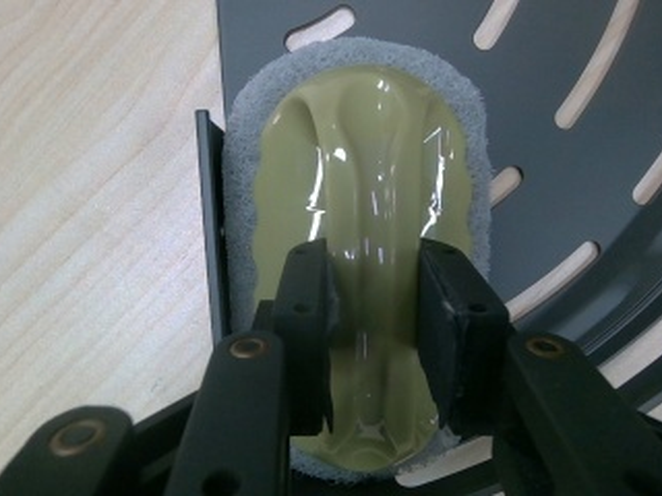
Query: Compute the depth of the spot at pixel (152, 391) in camera coordinates. Reply in plain English.
Result: The distance between the lens and the spot at pixel (152, 391) is 16.5 centimetres.
Query: How far off is the spot at pixel (505, 286) from whoever took this picture? Reply in plain English.
Result: Relative to the camera, the spot at pixel (505, 286) sits at a depth of 16.5 centimetres.
Query: camera to the spot at pixel (352, 280) distance pls
Reply in plain English.
Result: The camera is separated from the spot at pixel (352, 280) by 9.5 centimetres.
